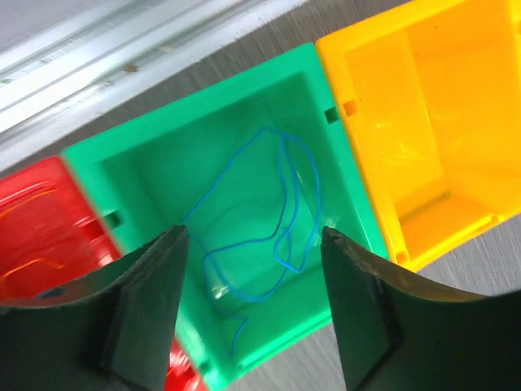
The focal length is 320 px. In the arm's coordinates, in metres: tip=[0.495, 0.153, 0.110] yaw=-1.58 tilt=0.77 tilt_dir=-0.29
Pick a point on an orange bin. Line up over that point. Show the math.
Orange bin: at (424, 73)
Going straight down, the gripper lands at: (225, 206)
Error right in the picture ≈ 0.148 m
Error up in the picture ≈ 0.097 m
Picture right, in the arm's axes = (cos(yaw), sin(yaw)) = (cos(-1.58), sin(-1.58)) = (-0.009, -1.000)
Picture up, in the arm's axes = (-sin(yaw), cos(yaw)) = (1.000, -0.009)
Move = error right × picture right + error up × picture up = 0.148 × (-0.009, -1.000) + 0.097 × (1.000, -0.009) = (0.096, -0.149) m
Target = tip + move = (0.495, 0.153) + (0.096, -0.149) = (0.591, 0.004) m
Length of the move = √(0.096² + (-0.149)²) = 0.177 m
Lined up before the move (within 0.02 m)? 0.177 ≥ 0.02, so no
